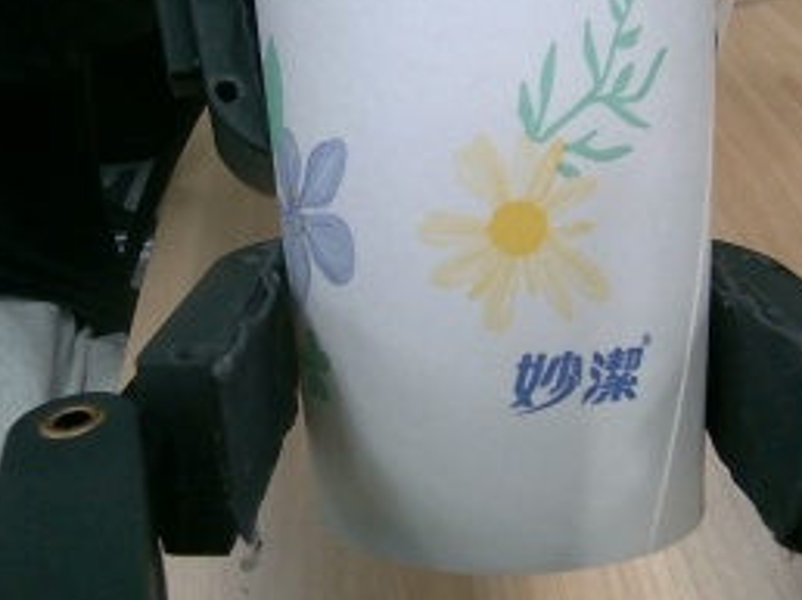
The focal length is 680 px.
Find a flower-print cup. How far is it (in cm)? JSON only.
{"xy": [486, 10], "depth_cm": 7.0}
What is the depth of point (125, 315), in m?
0.364
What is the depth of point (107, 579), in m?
0.049
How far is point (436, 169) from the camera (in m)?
0.074
